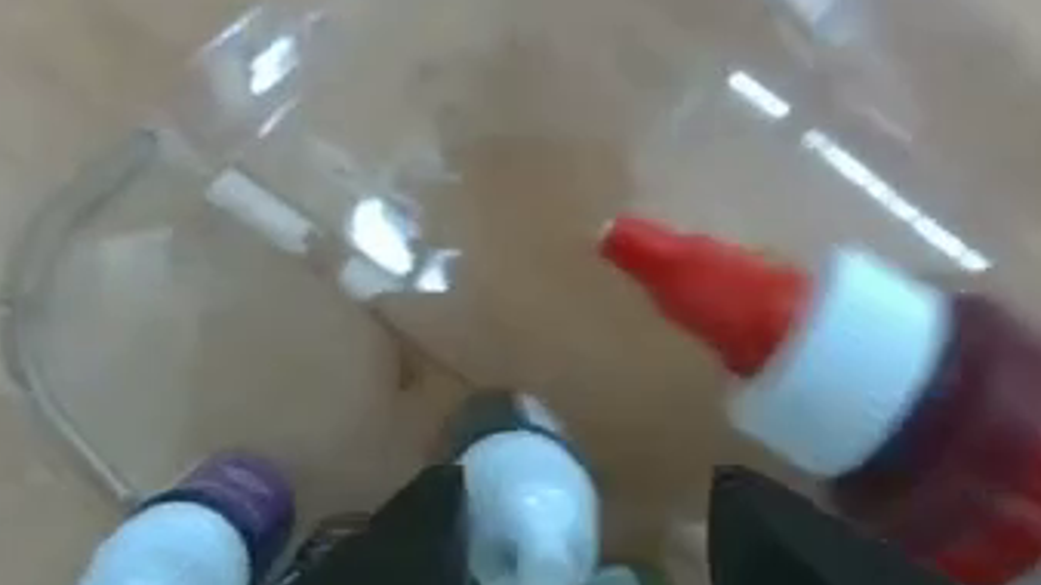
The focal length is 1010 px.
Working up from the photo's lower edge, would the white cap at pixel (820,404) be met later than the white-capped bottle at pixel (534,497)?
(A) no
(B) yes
(B)
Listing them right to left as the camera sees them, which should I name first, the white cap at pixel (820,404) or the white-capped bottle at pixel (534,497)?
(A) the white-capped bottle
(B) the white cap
(B)
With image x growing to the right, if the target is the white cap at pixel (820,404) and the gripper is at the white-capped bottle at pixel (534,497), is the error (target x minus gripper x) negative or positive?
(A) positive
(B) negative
(A)
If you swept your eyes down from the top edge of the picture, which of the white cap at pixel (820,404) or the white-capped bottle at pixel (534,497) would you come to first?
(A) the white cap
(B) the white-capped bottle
(A)
